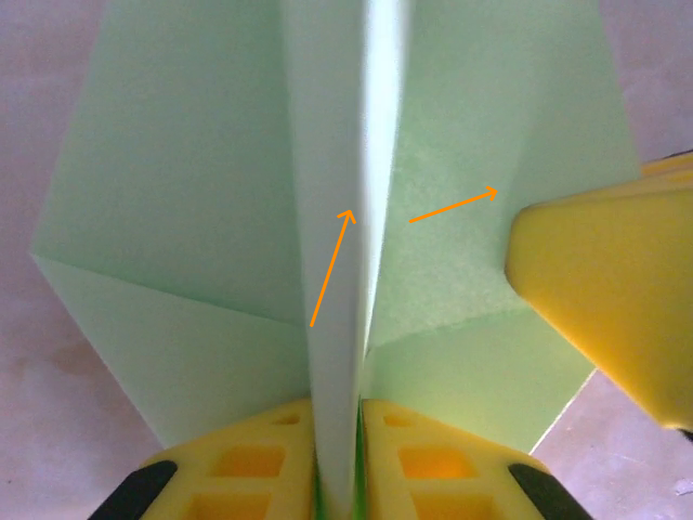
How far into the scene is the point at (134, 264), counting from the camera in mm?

80 mm

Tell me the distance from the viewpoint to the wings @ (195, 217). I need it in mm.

80 mm

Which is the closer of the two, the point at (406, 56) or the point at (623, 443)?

The point at (406, 56)

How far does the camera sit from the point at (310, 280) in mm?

82 mm

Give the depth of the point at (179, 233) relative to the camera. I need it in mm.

80 mm

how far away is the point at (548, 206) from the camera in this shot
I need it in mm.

74 mm

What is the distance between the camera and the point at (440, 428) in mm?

75 mm

